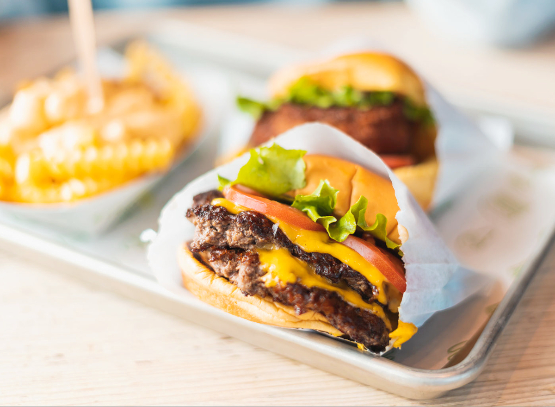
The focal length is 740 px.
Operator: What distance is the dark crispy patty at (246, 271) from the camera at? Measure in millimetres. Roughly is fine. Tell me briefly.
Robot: 288 mm or so.
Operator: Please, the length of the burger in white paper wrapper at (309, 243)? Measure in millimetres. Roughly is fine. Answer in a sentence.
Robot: It comes to about 130 mm.
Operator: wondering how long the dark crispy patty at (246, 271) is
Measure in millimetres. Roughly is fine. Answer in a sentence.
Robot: It comes to about 91 mm.
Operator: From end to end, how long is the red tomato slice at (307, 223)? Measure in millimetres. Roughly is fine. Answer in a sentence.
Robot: I'd put the red tomato slice at (307, 223) at 78 mm.
